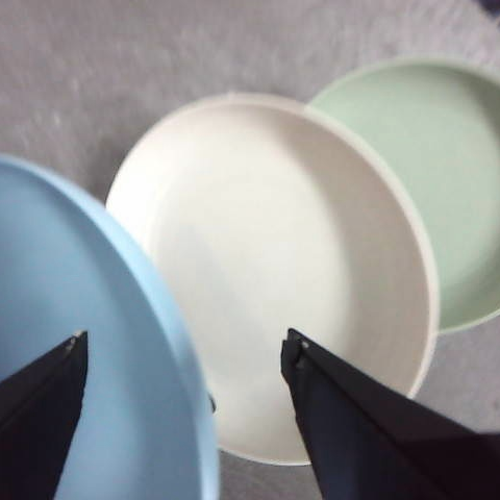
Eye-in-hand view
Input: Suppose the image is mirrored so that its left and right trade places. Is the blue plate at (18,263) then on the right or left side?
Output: right
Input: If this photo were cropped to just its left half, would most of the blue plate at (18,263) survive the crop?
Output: yes
